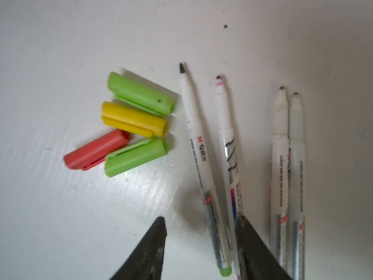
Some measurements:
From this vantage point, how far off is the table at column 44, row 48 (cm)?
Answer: From where the picture was taken, the table at column 44, row 48 is about 11.1 cm away.
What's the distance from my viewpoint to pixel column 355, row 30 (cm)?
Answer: The camera depth at pixel column 355, row 30 is 8.9 cm.
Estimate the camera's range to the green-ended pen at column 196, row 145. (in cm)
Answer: The image puts the green-ended pen at column 196, row 145 at a depth of 10.6 cm.
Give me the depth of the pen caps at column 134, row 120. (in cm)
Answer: The estimated depth of the pen caps at column 134, row 120 from the camera is 10.1 cm.
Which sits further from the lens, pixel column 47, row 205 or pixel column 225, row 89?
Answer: Ranking pixel column 225, row 89 and pixel column 47, row 205 by depth, the farther comes out as pixel column 47, row 205.
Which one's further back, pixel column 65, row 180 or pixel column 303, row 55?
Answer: Of pixel column 65, row 180 and pixel column 303, row 55, the one farther from the camera is pixel column 65, row 180.
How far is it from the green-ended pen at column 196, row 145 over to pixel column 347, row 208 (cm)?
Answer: The distance separating the green-ended pen at column 196, row 145 and pixel column 347, row 208 is roughly 11.4 cm.
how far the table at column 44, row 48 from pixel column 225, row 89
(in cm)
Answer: The Euclidean distance from the table at column 44, row 48 to pixel column 225, row 89 measures 12.1 cm.
